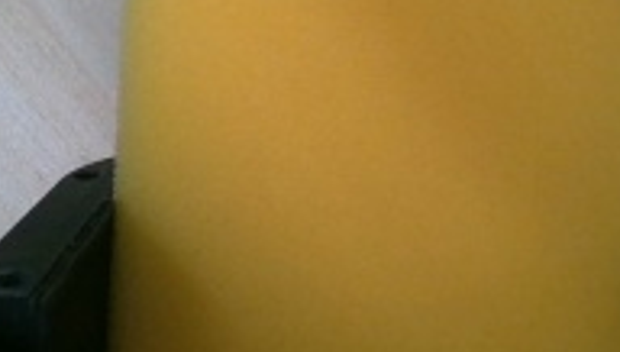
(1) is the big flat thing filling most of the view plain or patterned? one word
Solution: plain
(2) the depth at the spot at column 353, row 240, in metres? Return JSON.
Solution: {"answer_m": 0.077}
(3) From this vantage point, how far off is the spot at column 247, row 308, in metres? Return JSON.
Solution: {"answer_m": 0.078}
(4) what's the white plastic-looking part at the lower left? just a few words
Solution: it's black, not white; probably a gripper finger
(5) Camera-to-spot at column 175, row 111 range, in metres? Return JSON.
Solution: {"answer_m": 0.078}
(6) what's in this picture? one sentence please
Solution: a plain yellow surface fills most of the view, with a black gripper-like part at the lower left and a pale, wood-grained surface behind it.
(7) What's the distance from my viewpoint to the point located at column 414, row 159, in metres? Return JSON.
Solution: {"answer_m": 0.077}
